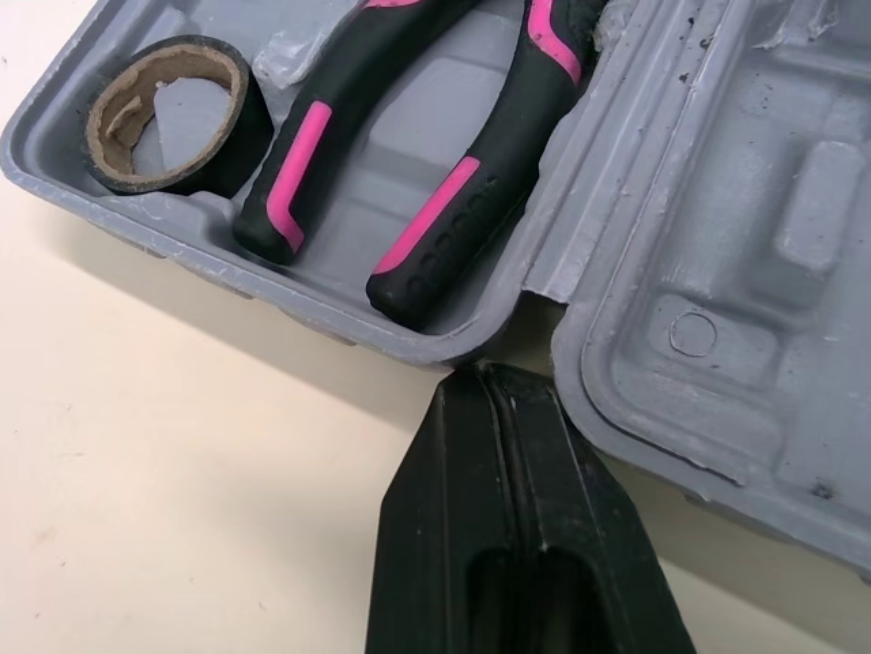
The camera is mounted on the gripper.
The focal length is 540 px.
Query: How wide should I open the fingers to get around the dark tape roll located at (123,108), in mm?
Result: In reality, the dark tape roll located at (123,108) is 42 millimeters wide.
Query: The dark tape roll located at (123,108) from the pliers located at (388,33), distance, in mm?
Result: The Euclidean distance from the dark tape roll located at (123,108) to the pliers located at (388,33) measures 65 millimeters.
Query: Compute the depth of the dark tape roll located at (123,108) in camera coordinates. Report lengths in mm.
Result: The estimated depth of the dark tape roll located at (123,108) from the camera is 123 millimeters.
